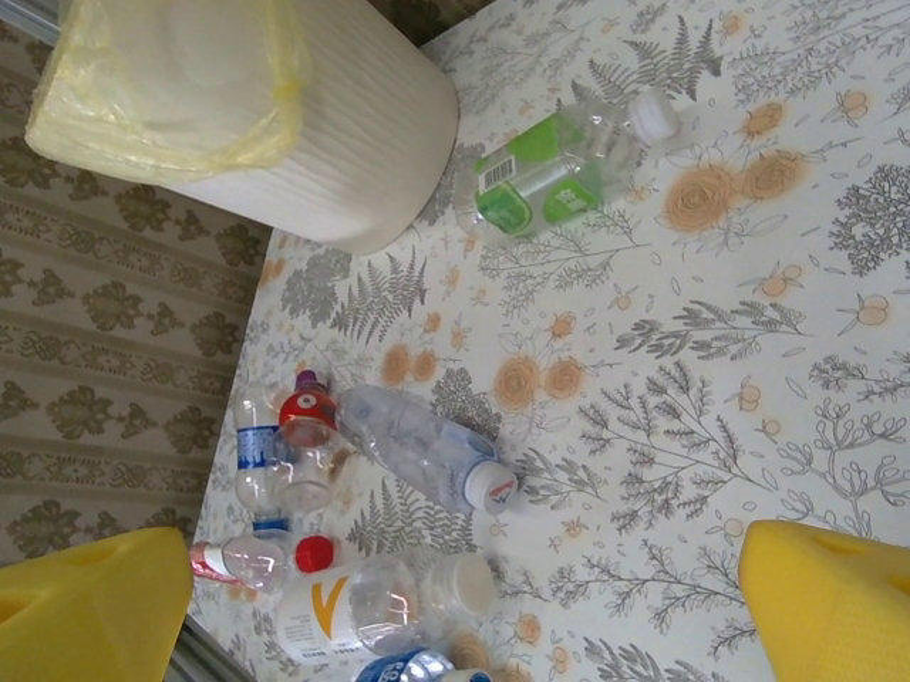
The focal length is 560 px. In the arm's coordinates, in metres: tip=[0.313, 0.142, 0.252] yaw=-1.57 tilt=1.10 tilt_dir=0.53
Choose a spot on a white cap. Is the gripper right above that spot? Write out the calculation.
White cap: at (492, 486)
Spot straight below the gripper: (832, 574)
Offset right in the picture ≈ -0.166 m
Offset up in the picture ≈ 0.058 m
Picture right, in the arm's axes = (cos(yaw), sin(yaw)) = (cos(-1.57), sin(-1.57)) = (0.001, -1.000)
Picture up, in the arm's axes = (-sin(yaw), cos(yaw)) = (1.000, 0.001)
Move = offset right × picture right + offset up × picture up = -0.166 × (0.001, -1.000) + 0.058 × (1.000, 0.001) = (0.058, 0.166) m
Goal = tip + move = (0.313, 0.142) + (0.058, 0.166) = (0.371, 0.308) m
Length of the move = √(0.058² + 0.166²) = 0.176 m
Lined up (within 0.02 m)? 0.176 ≥ 0.02, so no
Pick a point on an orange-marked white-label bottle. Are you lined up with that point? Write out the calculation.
Orange-marked white-label bottle: at (376, 604)
Spot straight below the gripper: (832, 574)
Offset right in the picture ≈ -0.256 m
Offset up in the picture ≈ -0.010 m
Picture right, in the arm's axes = (cos(yaw), sin(yaw)) = (cos(-1.57), sin(-1.57)) = (0.001, -1.000)
Picture up, in the arm's axes = (-sin(yaw), cos(yaw)) = (1.000, 0.001)
Move = offset right × picture right + offset up × picture up = -0.256 × (0.001, -1.000) + (-0.010) × (1.000, 0.001) = (-0.010, 0.256) m
Goal = tip + move = (0.313, 0.142) + (-0.010, 0.256) = (0.303, 0.398) m
Length of the move = √((-0.010)² + 0.256²) = 0.256 m
Lined up (within 0.02 m)? 0.256 ≥ 0.02, so no
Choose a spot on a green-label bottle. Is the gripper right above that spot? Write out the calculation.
Green-label bottle: at (563, 171)
Spot straight below the gripper: (832, 574)
Offset right in the picture ≈ -0.074 m
Offset up in the picture ≈ 0.241 m
Picture right, in the arm's axes = (cos(yaw), sin(yaw)) = (cos(-1.57), sin(-1.57)) = (0.001, -1.000)
Picture up, in the arm's axes = (-sin(yaw), cos(yaw)) = (1.000, 0.001)
Move = offset right × picture right + offset up × picture up = -0.074 × (0.001, -1.000) + 0.241 × (1.000, 0.001) = (0.241, 0.074) m
Goal = tip + move = (0.313, 0.142) + (0.241, 0.074) = (0.554, 0.216) m
Length of the move = √(0.241² + 0.074²) = 0.252 m
Lined up (within 0.02 m)? 0.252 ≥ 0.02, so no
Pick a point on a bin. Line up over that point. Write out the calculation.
Bin: at (255, 112)
Spot straight below the gripper: (832, 574)
Offset right in the picture ≈ -0.242 m
Offset up in the picture ≈ 0.318 m
Picture right, in the arm's axes = (cos(yaw), sin(yaw)) = (cos(-1.57), sin(-1.57)) = (0.001, -1.000)
Picture up, in the arm's axes = (-sin(yaw), cos(yaw)) = (1.000, 0.001)
Move = offset right × picture right + offset up × picture up = -0.242 × (0.001, -1.000) + 0.318 × (1.000, 0.001) = (0.318, 0.242) m
Goal = tip + move = (0.313, 0.142) + (0.318, 0.242) = (0.631, 0.384) m
Length of the move = √(0.318² + 0.242²) = 0.400 m
Lined up already (within 0.02 m)? 0.400 ≥ 0.02, so no
